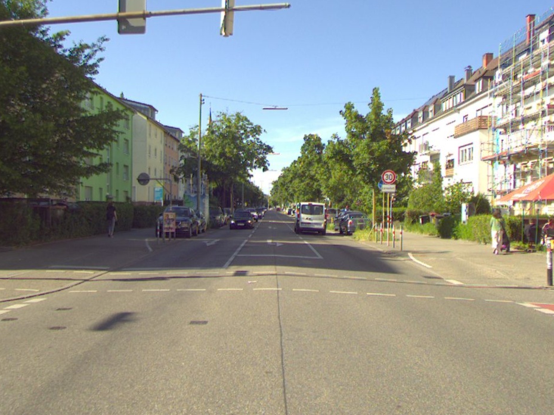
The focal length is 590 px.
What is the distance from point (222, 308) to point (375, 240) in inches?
830

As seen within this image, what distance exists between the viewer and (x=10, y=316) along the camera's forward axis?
7931mm

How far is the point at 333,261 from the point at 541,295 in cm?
680

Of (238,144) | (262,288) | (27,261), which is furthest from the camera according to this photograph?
(238,144)

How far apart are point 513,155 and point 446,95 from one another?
26.8m

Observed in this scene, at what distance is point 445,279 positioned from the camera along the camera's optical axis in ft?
47.6

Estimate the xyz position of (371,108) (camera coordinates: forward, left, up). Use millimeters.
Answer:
(32044, -4941, 5064)

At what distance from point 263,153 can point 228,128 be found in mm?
4349

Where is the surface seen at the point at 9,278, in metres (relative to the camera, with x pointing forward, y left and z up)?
(12.22, 5.74, -1.47)

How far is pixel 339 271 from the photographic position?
14.5m

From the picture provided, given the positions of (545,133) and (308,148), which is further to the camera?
(308,148)

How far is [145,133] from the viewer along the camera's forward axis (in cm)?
7492

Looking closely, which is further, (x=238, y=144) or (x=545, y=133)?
(x=238, y=144)

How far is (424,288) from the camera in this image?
12.0m

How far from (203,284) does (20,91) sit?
13.0 meters

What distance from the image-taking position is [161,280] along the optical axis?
40.3 ft

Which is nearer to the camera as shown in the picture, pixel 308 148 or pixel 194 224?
pixel 194 224

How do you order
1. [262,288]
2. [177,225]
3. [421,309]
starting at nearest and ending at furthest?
[421,309]
[262,288]
[177,225]

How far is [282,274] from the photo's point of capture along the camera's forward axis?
42.9 ft

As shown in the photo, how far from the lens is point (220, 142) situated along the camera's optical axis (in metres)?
56.2

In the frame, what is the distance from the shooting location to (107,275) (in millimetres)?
13444

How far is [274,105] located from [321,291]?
29974mm

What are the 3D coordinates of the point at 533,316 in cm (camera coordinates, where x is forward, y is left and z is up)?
(901, -373, -154)
